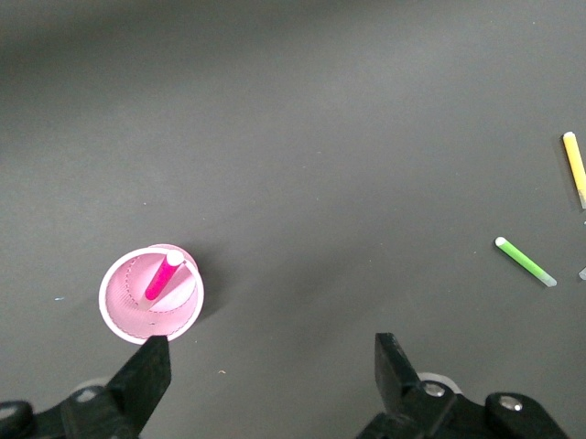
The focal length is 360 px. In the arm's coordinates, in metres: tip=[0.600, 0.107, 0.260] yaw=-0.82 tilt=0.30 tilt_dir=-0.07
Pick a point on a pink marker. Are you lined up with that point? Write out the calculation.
Pink marker: at (174, 260)
Where the gripper would land: (238, 301)
Gap right in the image: about -0.067 m
Gap up in the image: about 0.049 m
Image right, in the arm's axes = (cos(yaw), sin(yaw)) = (cos(-0.82), sin(-0.82)) = (0.682, -0.731)
Image up, in the arm's axes = (-sin(yaw), cos(yaw)) = (0.731, 0.682)
Move = gap right * image right + gap up * image up = -0.067 * (0.682, -0.731) + 0.049 * (0.731, 0.682) = (-0.010, 0.082) m
Target = tip + move = (0.600, 0.107) + (-0.010, 0.082) = (0.590, 0.189) m
Length of the move = sqrt((-0.010)^2 + 0.082^2) = 0.083 m
Lined up (within 0.02 m)? 0.083 >= 0.02, so no
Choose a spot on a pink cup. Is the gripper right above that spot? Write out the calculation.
Pink cup: at (174, 311)
Where the gripper would land: (238, 301)
Gap right in the image: about -0.069 m
Gap up in the image: about -0.004 m
Image right, in the arm's axes = (cos(yaw), sin(yaw)) = (cos(-0.82), sin(-0.82)) = (0.682, -0.731)
Image up, in the arm's axes = (-sin(yaw), cos(yaw)) = (0.731, 0.682)
Move = gap right * image right + gap up * image up = -0.069 * (0.682, -0.731) + (-0.004) * (0.731, 0.682) = (-0.050, 0.048) m
Target = tip + move = (0.600, 0.107) + (-0.050, 0.048) = (0.550, 0.155) m
Length of the move = sqrt((-0.050)^2 + 0.048^2) = 0.069 m
Lined up (within 0.02 m)? 0.069 >= 0.02, so no
